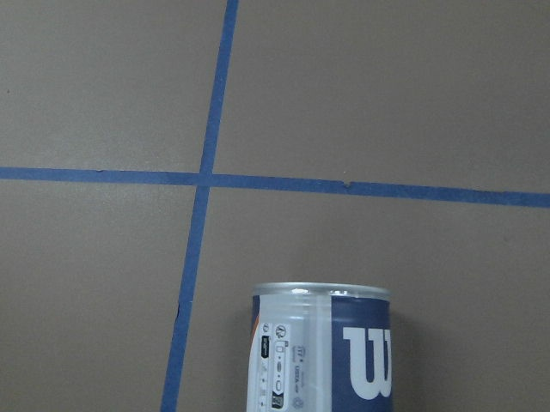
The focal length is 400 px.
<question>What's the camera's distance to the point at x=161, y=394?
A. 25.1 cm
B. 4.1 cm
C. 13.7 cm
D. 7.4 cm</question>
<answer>A. 25.1 cm</answer>
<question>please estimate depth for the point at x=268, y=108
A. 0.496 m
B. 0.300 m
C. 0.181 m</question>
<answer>B. 0.300 m</answer>
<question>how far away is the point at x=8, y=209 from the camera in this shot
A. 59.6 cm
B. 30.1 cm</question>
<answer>B. 30.1 cm</answer>
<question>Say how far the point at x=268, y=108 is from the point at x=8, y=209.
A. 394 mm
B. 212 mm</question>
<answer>B. 212 mm</answer>
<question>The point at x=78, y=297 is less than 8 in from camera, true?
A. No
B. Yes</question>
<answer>A. No</answer>
